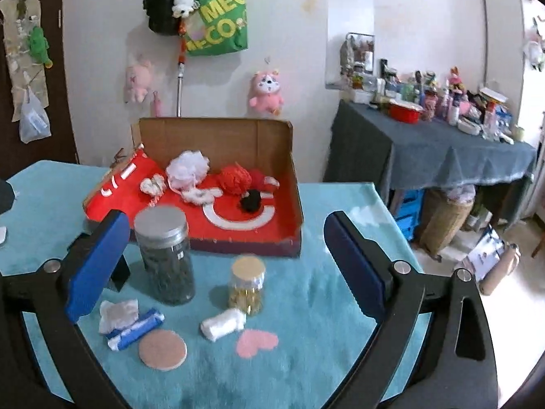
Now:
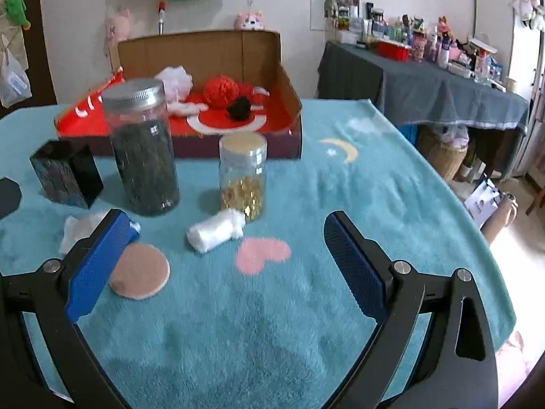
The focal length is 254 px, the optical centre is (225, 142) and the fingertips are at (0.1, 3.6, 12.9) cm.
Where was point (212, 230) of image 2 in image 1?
[220, 326]
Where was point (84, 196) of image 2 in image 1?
[114, 281]
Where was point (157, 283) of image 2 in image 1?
[177, 361]
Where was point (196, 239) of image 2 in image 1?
[207, 332]
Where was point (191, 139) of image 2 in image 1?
[206, 242]
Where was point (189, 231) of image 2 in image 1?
[203, 325]
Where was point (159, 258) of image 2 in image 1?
[179, 342]
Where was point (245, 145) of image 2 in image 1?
[250, 271]
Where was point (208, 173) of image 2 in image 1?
[219, 268]
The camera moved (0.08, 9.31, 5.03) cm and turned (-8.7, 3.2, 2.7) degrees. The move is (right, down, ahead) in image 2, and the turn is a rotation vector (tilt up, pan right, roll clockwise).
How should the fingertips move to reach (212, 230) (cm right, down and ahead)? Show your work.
In image 1: (220, 326)
Lens distortion: too large to triangulate
Depth ≈ 20.0 cm
Right of the camera ≈ -1.1 cm
Down from the camera ≈ 7.3 cm
From the fingertips = (right, down, depth) - fingertips = (-1.1, 7.3, 20.0) - (0.1, 3.6, 12.9) = (-1.2, 3.7, 7.1) cm
Would closing now pinch that exact spot? no
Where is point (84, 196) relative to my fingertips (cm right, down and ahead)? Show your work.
In image 1: (114, 281)
Lens distortion: too large to triangulate
Depth ≈ 24.1 cm
Right of the camera ≈ -15.3 cm
Down from the camera ≈ 5.9 cm
From the fingertips = (right, down, depth) - fingertips = (-15.3, 5.9, 24.1) - (0.1, 3.6, 12.9) = (-15.4, 2.3, 11.2) cm
Would closing now pinch that exact spot? no
